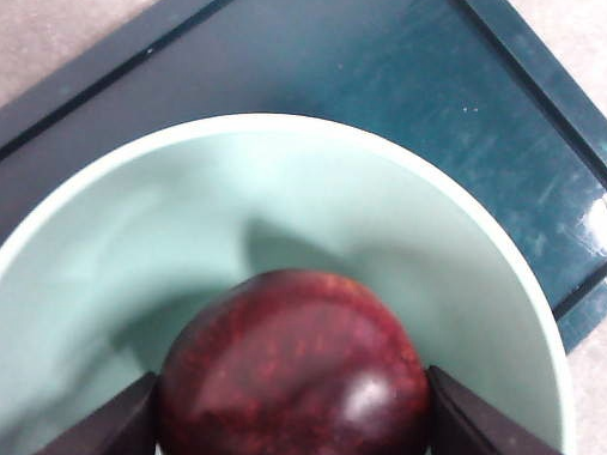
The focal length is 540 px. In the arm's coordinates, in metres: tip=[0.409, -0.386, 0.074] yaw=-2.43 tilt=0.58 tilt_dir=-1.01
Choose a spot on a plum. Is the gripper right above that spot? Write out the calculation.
Plum: pixel (292, 434)
Spot straight below the gripper: (299, 385)
Offset right in the image: about -0.004 m
Offset up in the image: about -0.007 m
Image right, in the arm's axes = (cos(yaw), sin(yaw)) = (cos(-2.43), sin(-2.43)) = (-0.757, -0.653)
Image up, in the arm's axes = (-sin(yaw), cos(yaw)) = (0.653, -0.757)
Move = offset right * image right + offset up * image up = -0.004 * (-0.757, -0.653) + (-0.007) * (0.653, -0.757) = (-0.002, 0.008) m
New position = tip + move = (0.409, -0.386) + (-0.002, 0.008) = (0.407, -0.378) m
Distance to move = sqrt((-0.002)^2 + 0.008^2) = 0.008 m
Lined up (within 0.02 m)? 0.008 < 0.02, so yes
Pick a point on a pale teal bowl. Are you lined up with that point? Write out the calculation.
Pale teal bowl: pixel (262, 123)
Spot straight below the gripper: (299, 385)
Offset right in the image: about -0.009 m
Offset up in the image: about 0.054 m
Image right, in the arm's axes = (cos(yaw), sin(yaw)) = (cos(-2.43), sin(-2.43)) = (-0.757, -0.653)
Image up, in the arm's axes = (-sin(yaw), cos(yaw)) = (0.653, -0.757)
Move = offset right * image right + offset up * image up = -0.009 * (-0.757, -0.653) + 0.054 * (0.653, -0.757) = (0.042, -0.035) m
New position = tip + move = (0.409, -0.386) + (0.042, -0.035) = (0.451, -0.421) m
Distance to move = sqrt(0.042^2 + (-0.035)^2) = 0.055 m
Lined up (within 0.02 m)? 0.055 >= 0.02, so no
